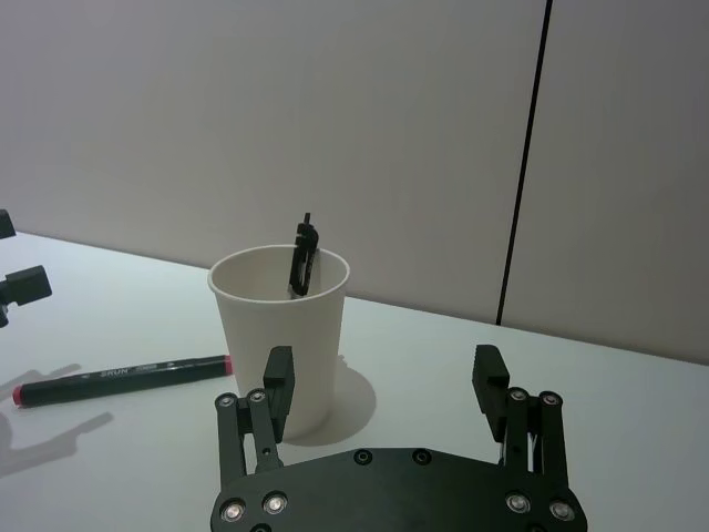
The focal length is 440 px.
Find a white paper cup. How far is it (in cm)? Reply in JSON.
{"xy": [261, 318], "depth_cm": 23.9}
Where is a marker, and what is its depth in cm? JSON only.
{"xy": [178, 371], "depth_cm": 34.2}
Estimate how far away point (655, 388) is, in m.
0.353
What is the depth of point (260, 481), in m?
0.110
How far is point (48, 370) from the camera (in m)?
0.356
